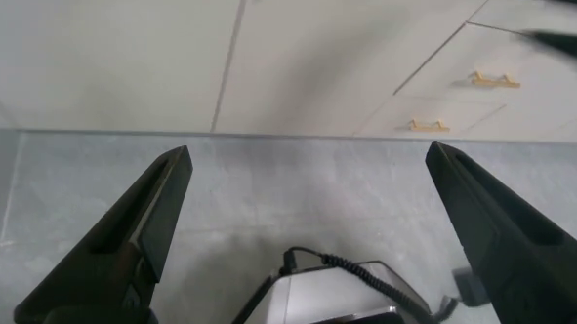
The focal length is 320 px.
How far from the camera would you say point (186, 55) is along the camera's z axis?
52.8cm

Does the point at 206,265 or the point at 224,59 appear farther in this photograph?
the point at 206,265

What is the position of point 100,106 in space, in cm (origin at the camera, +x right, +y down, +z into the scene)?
(-36.7, -10.7, 60.5)

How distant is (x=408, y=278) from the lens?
92.1 centimetres

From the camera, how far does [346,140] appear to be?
1037 mm

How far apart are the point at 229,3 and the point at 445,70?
1.637ft

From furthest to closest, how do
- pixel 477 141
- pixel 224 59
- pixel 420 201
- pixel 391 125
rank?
pixel 477 141, pixel 420 201, pixel 391 125, pixel 224 59

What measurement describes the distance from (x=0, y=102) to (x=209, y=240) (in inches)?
19.26

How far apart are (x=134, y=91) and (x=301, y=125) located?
0.40 m

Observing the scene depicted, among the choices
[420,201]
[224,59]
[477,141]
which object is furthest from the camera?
[477,141]

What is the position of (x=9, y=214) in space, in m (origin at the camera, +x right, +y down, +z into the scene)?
(-0.595, 0.111, 0.650)

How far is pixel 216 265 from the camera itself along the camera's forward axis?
2.482ft

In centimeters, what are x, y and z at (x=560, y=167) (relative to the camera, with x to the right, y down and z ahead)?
(118.4, 2.3, 134.9)

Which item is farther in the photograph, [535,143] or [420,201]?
[535,143]

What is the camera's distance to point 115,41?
475 millimetres

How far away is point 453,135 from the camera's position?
3.438 feet

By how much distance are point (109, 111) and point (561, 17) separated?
883 millimetres

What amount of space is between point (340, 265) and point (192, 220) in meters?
0.39

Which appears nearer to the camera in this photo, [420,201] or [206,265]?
[206,265]

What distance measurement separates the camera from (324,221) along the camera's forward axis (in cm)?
89.3

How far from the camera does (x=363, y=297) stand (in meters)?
0.58

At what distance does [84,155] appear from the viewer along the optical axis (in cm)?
75.3

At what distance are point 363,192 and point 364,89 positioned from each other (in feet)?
1.24
